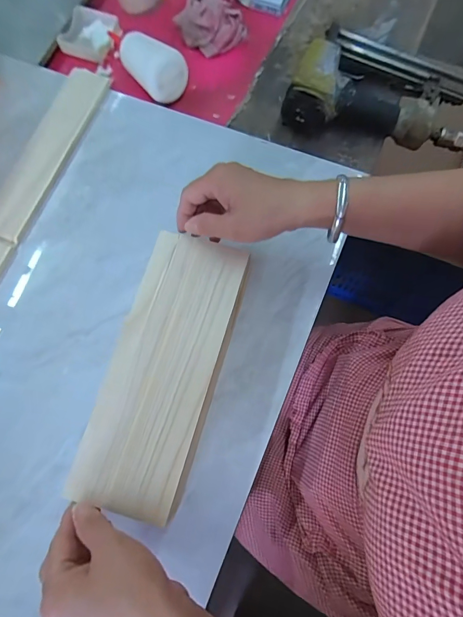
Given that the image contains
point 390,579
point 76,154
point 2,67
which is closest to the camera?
point 390,579

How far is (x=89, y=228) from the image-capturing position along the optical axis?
474 mm

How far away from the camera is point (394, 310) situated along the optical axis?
1.090 m

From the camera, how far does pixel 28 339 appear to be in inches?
16.74

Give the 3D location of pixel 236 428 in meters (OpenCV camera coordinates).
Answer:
(0.006, 0.139, 0.392)

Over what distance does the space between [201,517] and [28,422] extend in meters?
0.222

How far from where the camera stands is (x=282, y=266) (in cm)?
43.6

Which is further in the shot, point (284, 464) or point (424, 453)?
point (284, 464)

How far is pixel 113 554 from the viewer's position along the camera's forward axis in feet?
0.798

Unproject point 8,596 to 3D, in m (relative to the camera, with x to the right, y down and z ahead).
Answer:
(-0.228, 0.296, 0.345)

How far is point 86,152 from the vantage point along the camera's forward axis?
1.655 ft

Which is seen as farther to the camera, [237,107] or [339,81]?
[237,107]

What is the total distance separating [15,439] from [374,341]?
17.35 inches

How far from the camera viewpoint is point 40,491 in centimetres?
37.9

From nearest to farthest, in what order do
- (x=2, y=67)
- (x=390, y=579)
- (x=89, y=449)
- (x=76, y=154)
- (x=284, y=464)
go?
(x=390, y=579), (x=89, y=449), (x=284, y=464), (x=76, y=154), (x=2, y=67)

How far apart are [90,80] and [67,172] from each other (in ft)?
0.501

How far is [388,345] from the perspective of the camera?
0.419 m

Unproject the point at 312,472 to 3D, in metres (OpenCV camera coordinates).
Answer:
(0.094, 0.191, 0.390)

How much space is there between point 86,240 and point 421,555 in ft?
1.527

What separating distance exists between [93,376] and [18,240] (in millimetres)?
206

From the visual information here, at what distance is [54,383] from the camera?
0.411 meters

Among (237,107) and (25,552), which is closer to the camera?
(25,552)

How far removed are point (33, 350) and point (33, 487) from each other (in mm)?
154
